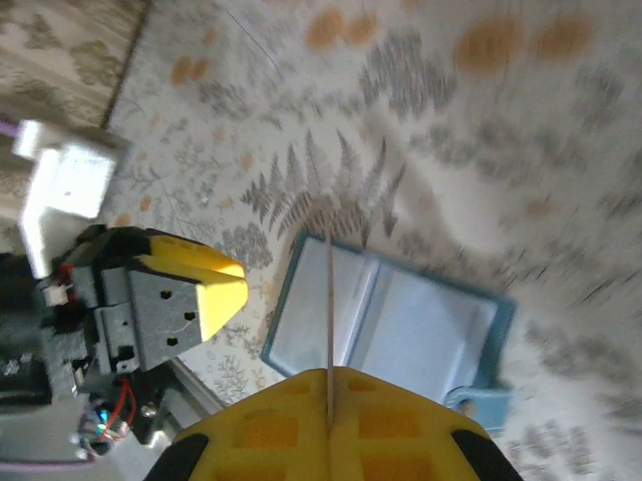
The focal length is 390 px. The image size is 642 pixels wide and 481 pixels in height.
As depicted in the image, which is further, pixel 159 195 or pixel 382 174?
pixel 159 195

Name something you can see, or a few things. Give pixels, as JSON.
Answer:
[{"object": "credit card", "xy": [329, 301]}]

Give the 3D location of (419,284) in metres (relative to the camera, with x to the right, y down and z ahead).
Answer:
(0.056, 0.026, 0.229)

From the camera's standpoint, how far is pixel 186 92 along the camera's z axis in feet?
1.457

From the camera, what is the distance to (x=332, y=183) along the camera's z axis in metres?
0.294

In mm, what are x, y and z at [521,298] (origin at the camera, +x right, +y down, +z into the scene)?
(104, 30, 205)

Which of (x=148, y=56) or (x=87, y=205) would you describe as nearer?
(x=87, y=205)

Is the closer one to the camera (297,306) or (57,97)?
(297,306)

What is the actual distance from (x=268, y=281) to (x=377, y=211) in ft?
0.352

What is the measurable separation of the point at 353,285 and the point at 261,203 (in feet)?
0.409

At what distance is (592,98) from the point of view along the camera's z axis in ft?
0.662

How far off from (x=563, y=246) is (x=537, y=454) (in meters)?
0.103

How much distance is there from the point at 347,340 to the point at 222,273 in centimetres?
8.9

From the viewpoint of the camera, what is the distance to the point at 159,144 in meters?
0.457

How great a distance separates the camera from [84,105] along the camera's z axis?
0.590m

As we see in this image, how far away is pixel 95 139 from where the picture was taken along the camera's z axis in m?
0.195

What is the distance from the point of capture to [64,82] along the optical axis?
0.563m

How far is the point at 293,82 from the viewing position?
0.341 metres
